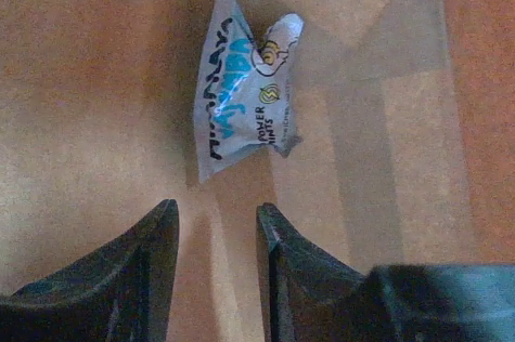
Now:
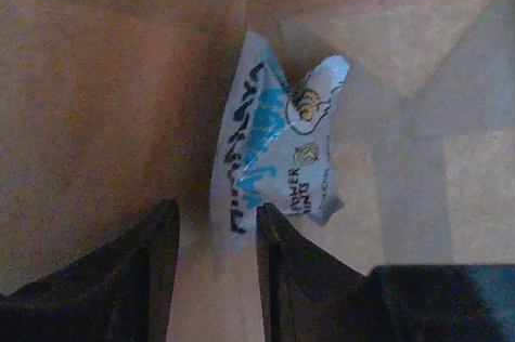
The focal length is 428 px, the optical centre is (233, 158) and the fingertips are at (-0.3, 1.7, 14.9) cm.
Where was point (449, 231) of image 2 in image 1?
[389, 157]
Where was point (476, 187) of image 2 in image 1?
[409, 119]
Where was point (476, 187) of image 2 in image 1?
[409, 119]
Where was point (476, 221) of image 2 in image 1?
[410, 147]
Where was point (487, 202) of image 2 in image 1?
[418, 131]
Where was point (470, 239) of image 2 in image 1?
[406, 163]
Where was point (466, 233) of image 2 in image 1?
[403, 158]
